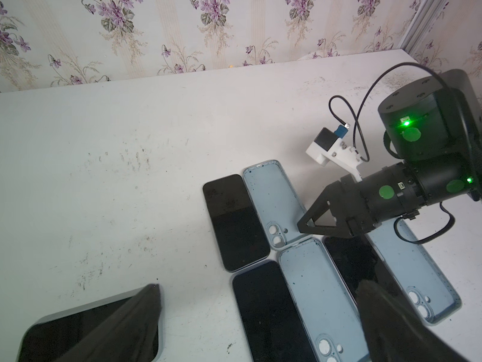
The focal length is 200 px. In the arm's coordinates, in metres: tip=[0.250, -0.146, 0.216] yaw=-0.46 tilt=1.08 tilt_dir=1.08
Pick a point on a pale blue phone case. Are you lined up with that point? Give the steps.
Pale blue phone case: pixel (54, 332)
Spot straight below the gripper: (249, 318)
Error right in the image ≈ -0.228 m
Error up in the image ≈ -0.013 m
Image right, in the arm's axes = (cos(yaw), sin(yaw)) = (cos(-0.46), sin(-0.46)) = (0.896, -0.444)
Image up, in the arm's axes = (-sin(yaw), cos(yaw)) = (0.444, 0.896)
Move = error right · image right + error up · image up = -0.228 · (0.896, -0.444) + (-0.013) · (0.444, 0.896) = (-0.210, 0.090) m
Target = tip + move = (0.250, -0.146) + (-0.210, 0.090) = (0.040, -0.056) m
Length of the move = √((-0.210)² + 0.090²) = 0.228 m
Lined up (within 0.02 m)? 0.228 ≥ 0.02, so no
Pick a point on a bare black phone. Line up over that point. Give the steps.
Bare black phone: pixel (266, 313)
Spot straight below the gripper: (249, 318)
Error right in the image ≈ 0.022 m
Error up in the image ≈ 0.005 m
Image right, in the arm's axes = (cos(yaw), sin(yaw)) = (cos(-0.46), sin(-0.46)) = (0.896, -0.444)
Image up, in the arm's axes = (-sin(yaw), cos(yaw)) = (0.444, 0.896)
Move = error right · image right + error up · image up = 0.022 · (0.896, -0.444) + 0.005 · (0.444, 0.896) = (0.022, -0.005) m
Target = tip + move = (0.250, -0.146) + (0.022, -0.005) = (0.272, -0.151) m
Length of the move = √(0.022² + (-0.005)²) = 0.023 m
Lined up to begin with (within 0.02 m)? 0.023 ≥ 0.02, so no
